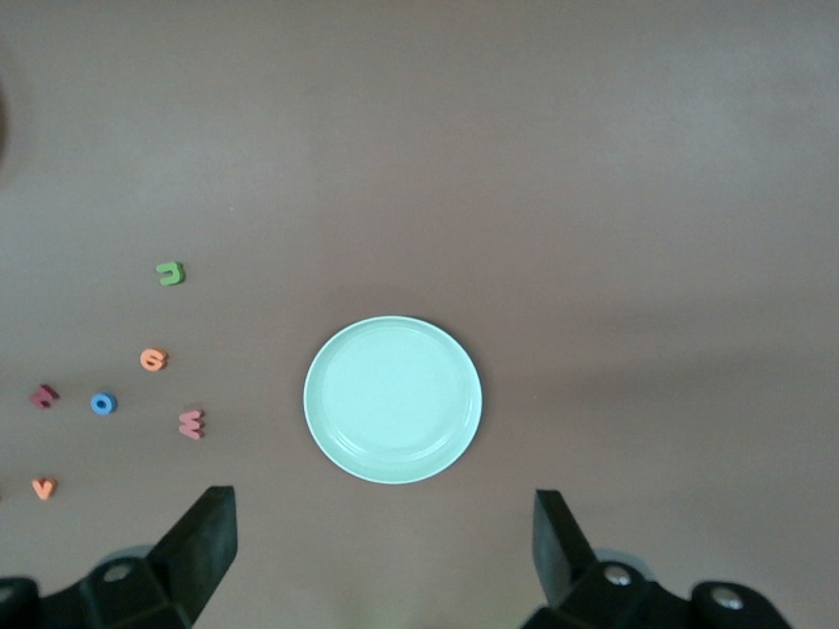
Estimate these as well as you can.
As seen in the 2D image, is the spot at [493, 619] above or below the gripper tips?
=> below
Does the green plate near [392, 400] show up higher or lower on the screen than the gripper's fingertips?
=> higher
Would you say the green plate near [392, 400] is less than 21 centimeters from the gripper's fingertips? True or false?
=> false
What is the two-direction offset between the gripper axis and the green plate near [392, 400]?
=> left by 2.0 centimeters and down by 8.5 centimeters
